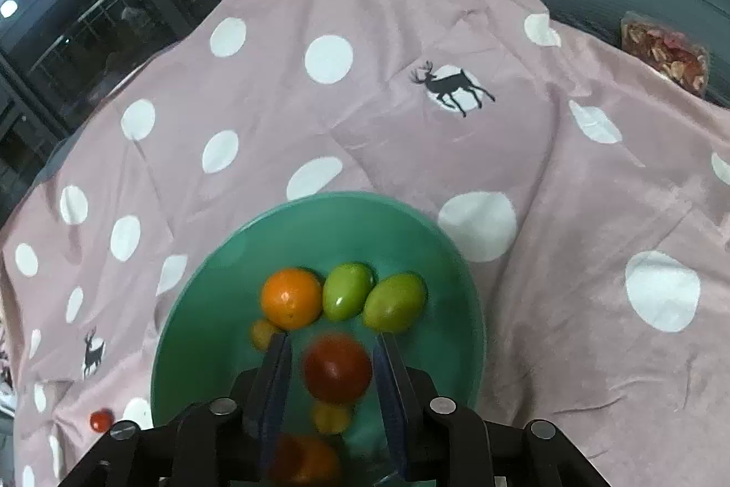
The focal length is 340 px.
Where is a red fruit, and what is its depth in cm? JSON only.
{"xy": [337, 371], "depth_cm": 10.5}
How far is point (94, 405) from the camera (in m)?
0.298
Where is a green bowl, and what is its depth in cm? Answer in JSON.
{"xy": [322, 231], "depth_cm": 23.5}
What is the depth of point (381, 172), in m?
0.326
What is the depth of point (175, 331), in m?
0.220
